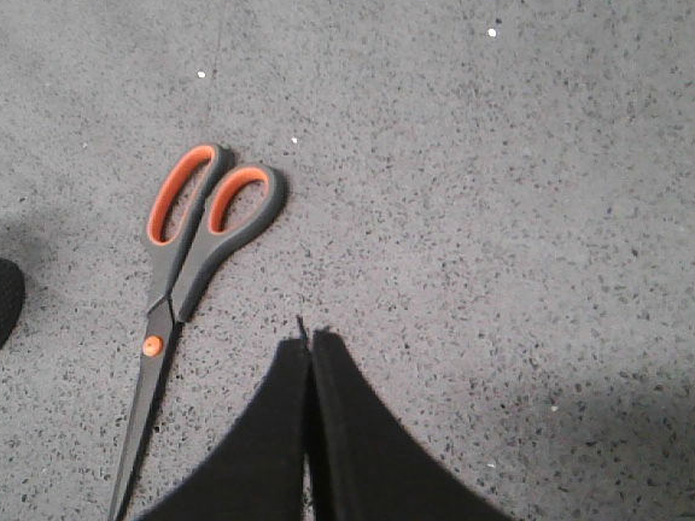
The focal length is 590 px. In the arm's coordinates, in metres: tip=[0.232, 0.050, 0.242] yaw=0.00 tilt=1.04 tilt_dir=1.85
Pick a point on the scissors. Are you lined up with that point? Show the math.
Scissors: at (184, 257)
Spot straight below the gripper: (467, 492)
Gap right in the picture ≈ -0.123 m
Gap up in the picture ≈ 0.122 m
Picture right, in the arm's axes = (cos(yaw), sin(yaw)) = (cos(0.00), sin(0.00)) = (1.000, 0.000)
Picture up, in the arm's axes = (-sin(yaw), cos(yaw)) = (0.000, 1.000)
Move = gap right × picture right + gap up × picture up = -0.123 × (1.000, 0.000) + 0.122 × (0.000, 1.000) = (-0.123, 0.122) m
New position = tip + move = (0.232, 0.050) + (-0.123, 0.122) = (0.109, 0.172) m
Length of the move = √((-0.123)² + 0.122²) = 0.173 m
Lined up (within 0.02 m)? 0.173 ≥ 0.02, so no
